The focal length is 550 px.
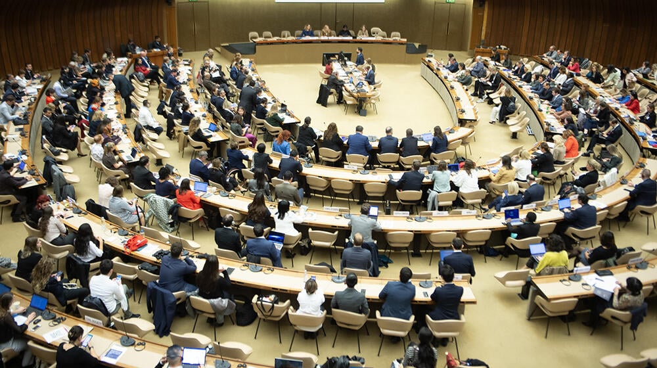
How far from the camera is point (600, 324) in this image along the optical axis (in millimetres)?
8984

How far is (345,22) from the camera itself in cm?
3061

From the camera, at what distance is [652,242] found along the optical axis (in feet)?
34.3

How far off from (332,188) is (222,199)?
280cm

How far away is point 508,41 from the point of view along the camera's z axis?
28.8m

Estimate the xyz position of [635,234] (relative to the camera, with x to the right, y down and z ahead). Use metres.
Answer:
(6.64, 1.09, 11.84)

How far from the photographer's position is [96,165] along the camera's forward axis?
1310cm

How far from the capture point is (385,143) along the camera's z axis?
1402cm

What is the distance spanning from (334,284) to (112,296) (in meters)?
3.31

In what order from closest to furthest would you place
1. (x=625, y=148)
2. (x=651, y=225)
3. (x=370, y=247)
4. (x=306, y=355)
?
(x=306, y=355) → (x=370, y=247) → (x=651, y=225) → (x=625, y=148)

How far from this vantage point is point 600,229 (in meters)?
11.0

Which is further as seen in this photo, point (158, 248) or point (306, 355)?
point (158, 248)

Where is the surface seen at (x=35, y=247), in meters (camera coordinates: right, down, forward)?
(-4.56, 0.99, 8.54)

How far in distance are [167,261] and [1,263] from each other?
9.84ft

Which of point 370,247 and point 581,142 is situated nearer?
point 370,247

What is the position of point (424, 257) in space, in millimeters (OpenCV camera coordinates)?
(1922, 1463, 10938)

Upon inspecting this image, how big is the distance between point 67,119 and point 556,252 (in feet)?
42.4

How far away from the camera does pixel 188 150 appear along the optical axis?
1581 centimetres

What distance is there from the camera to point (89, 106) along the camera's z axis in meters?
16.3

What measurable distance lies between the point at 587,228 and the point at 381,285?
4535 millimetres

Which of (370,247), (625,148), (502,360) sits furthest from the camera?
(625,148)

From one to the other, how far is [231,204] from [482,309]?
5201 mm

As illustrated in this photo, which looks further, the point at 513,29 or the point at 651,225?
the point at 513,29
